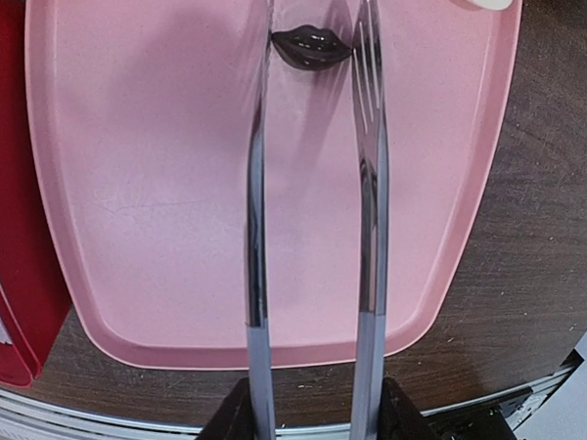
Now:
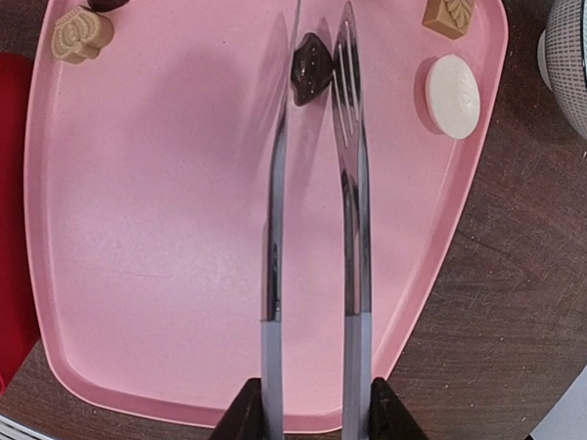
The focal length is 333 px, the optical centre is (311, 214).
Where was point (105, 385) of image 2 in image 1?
[149, 344]
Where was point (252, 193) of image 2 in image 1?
[290, 88]
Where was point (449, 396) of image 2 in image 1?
[505, 304]
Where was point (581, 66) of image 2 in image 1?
out of view
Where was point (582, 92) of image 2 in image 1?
out of view
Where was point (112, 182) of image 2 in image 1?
[130, 104]
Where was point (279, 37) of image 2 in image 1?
out of view
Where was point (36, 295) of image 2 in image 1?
[60, 255]
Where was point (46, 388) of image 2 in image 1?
[87, 362]
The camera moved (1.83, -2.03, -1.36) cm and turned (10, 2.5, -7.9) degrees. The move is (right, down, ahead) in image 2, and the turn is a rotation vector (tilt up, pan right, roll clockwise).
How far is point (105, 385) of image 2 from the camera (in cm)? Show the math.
In image 1: (149, 344)
Lens distortion: too large to triangulate
Estimated depth ≈ 17.6 cm
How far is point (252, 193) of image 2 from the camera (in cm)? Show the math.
In image 1: (290, 88)
Lens distortion: too large to triangulate
Estimated depth ≈ 15.3 cm
